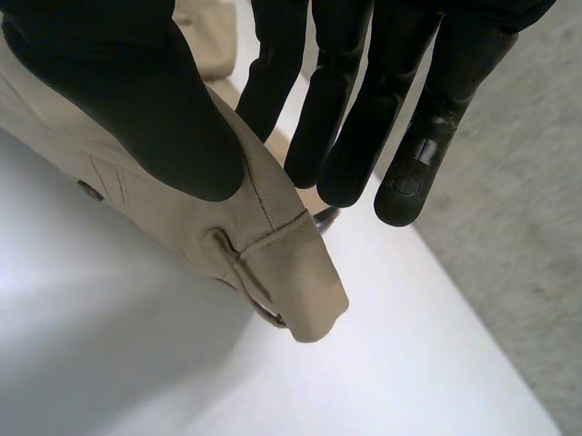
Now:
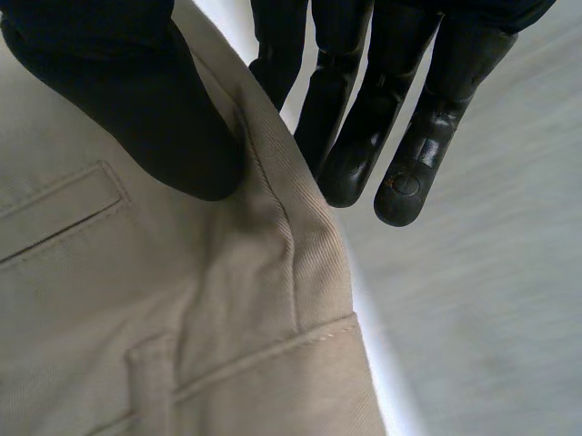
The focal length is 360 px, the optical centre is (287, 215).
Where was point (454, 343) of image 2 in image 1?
[519, 254]
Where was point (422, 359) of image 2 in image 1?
[491, 276]
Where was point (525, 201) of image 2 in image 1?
[565, 103]
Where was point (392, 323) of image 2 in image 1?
[455, 250]
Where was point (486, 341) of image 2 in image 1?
[551, 244]
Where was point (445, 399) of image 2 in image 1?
[520, 308]
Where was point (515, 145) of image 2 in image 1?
[545, 52]
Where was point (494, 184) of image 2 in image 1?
[530, 95]
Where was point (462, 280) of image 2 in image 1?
[516, 193]
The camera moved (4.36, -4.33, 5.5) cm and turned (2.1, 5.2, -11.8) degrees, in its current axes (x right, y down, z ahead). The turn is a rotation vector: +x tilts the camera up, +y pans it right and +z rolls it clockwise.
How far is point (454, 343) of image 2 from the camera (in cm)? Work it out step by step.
Same point in image 1: (519, 254)
Lens distortion: small
Without the rotation = (519, 254) rotated by (-2.1, -5.2, 11.8) degrees = (463, 306)
Shift in y = 306 − 343 = -37 px
Pixels from centre = 306 − 215 = 91 px
Depth = (focal length × move down − pixels from centre × move ahead) / shift = (360 × (-4.33) − 91 × 5.5) / (-37) = (-1558.8 − 500.5) / (-37) = -2059.3 / (-37) = 55.7 cm
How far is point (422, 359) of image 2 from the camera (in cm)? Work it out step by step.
Same point in image 1: (491, 276)
Lens distortion: small
Without the rotation = (491, 276) rotated by (-2.1, -5.2, 11.8) degrees = (434, 322)
Shift in y = 322 − 359 = -37 px
Pixels from centre = 322 − 215 = 107 px
Depth = (focal length × move down − pixels from centre × move ahead) / shift = (360 × (-4.33) − 107 × 5.5) / (-37) = (-1558.8 − 588.5) / (-37) = -2147.3 / (-37) = 58.0 cm
